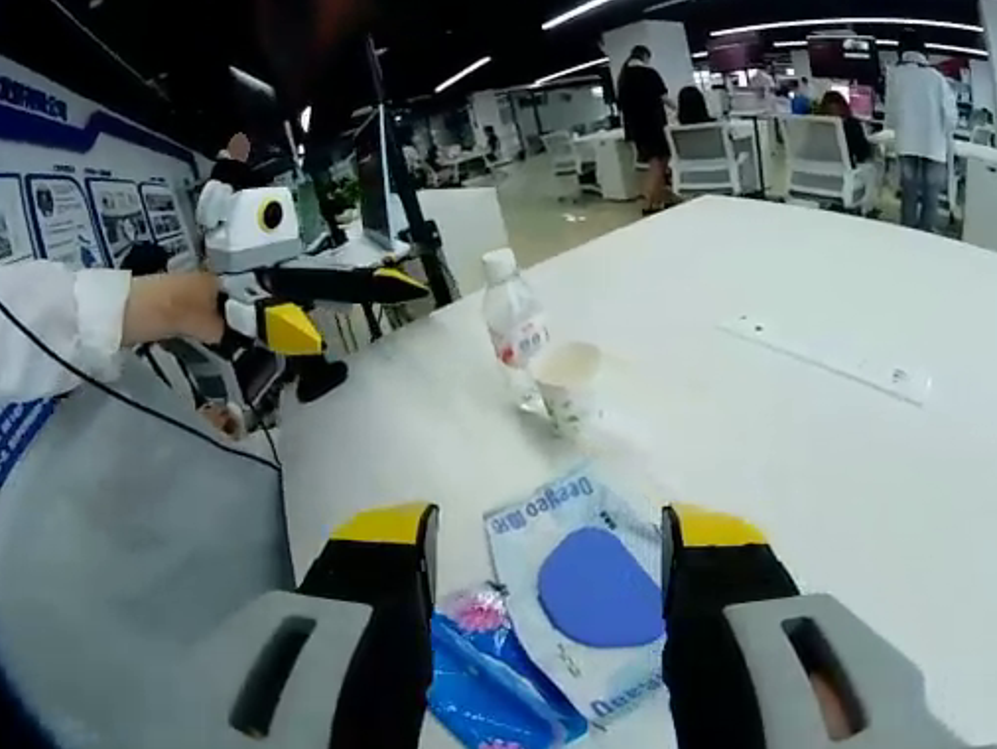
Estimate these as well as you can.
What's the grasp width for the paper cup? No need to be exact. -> 2 inches
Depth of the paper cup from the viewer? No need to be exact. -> 15 inches
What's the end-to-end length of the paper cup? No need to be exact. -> 3 inches
